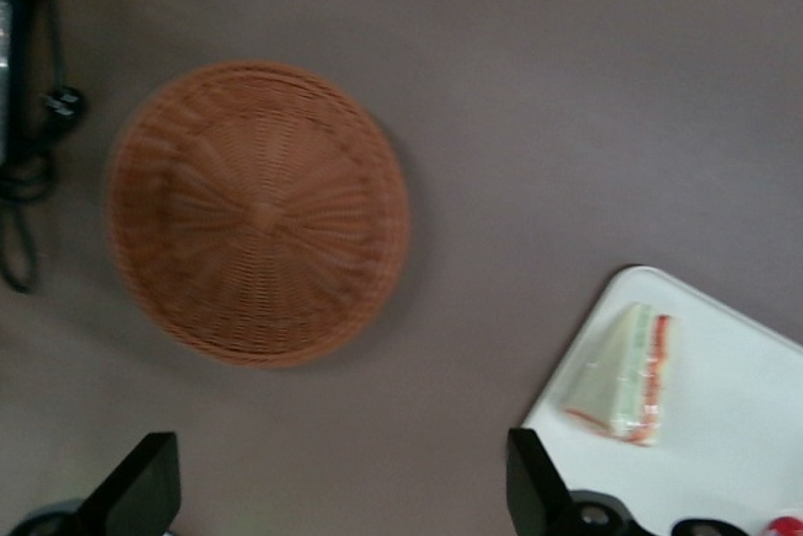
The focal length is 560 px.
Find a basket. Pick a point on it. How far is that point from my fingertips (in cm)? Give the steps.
Where the fingertips would meet: at (375, 429), depth ≈ 16.3 cm
Basket: at (260, 215), depth ≈ 57.9 cm
Ahead = object depth - fingertip depth = 57.9 - 16.3 = 41.6 cm
Right of the fingertips ≈ -14.9 cm
Down from the fingertips ≈ -8.6 cm
Distance = √(ahead² + right² + down²) = √(41.6² + (-14.9)² + (-8.6)²) = 45.0 cm
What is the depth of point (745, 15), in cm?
52.9
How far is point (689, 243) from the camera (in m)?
0.56
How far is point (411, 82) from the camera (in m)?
0.56
